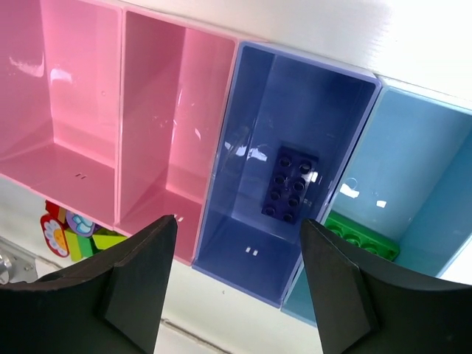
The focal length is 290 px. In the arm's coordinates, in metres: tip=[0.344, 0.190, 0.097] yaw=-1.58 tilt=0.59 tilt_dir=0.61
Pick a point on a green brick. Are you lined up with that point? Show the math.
Green brick: at (356, 234)
Going straight down, the gripper lands at: (281, 163)
Offset right in the image ≈ 0.064 m
Offset up in the image ≈ -0.052 m
Image right, in the arm's axes = (cos(yaw), sin(yaw)) = (cos(-1.58), sin(-1.58)) = (-0.009, -1.000)
Image up, in the arm's axes = (-sin(yaw), cos(yaw)) = (1.000, -0.009)
Move = offset right × image right + offset up × image up = 0.064 × (-0.009, -1.000) + (-0.052) × (1.000, -0.009) = (-0.053, -0.064) m
New position = tip + move = (0.344, 0.190) + (-0.053, -0.064) = (0.291, 0.126) m
Length of the move = √((-0.053)² + (-0.064)²) = 0.083 m
Lined up (within 0.02 m)? 0.083 ≥ 0.02, so no
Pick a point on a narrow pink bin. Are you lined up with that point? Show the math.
Narrow pink bin: at (61, 44)
Going straight down, the gripper lands at: (281, 163)
Offset right in the image ≈ -0.215 m
Offset up in the image ≈ 0.094 m
Image right, in the arm's axes = (cos(yaw), sin(yaw)) = (cos(-1.58), sin(-1.58)) = (-0.009, -1.000)
Image up, in the arm's axes = (-sin(yaw), cos(yaw)) = (1.000, -0.009)
Move = offset right × image right + offset up × image up = -0.215 × (-0.009, -1.000) + 0.094 × (1.000, -0.009) = (0.096, 0.214) m
New position = tip + move = (0.344, 0.190) + (0.096, 0.214) = (0.440, 0.404) m
Length of the move = √(0.096² + 0.214²) = 0.235 m
Lined up (within 0.02 m)? 0.235 ≥ 0.02, so no
